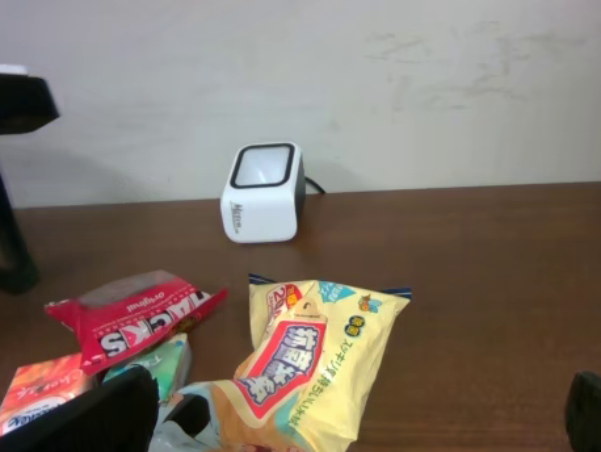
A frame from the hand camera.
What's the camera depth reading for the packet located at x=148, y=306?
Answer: 13.6 inches
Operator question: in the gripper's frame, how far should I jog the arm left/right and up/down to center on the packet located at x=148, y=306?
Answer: Left: 6.8 inches, down: 5.0 inches
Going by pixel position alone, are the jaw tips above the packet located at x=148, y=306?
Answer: No
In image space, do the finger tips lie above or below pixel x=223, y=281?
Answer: Below
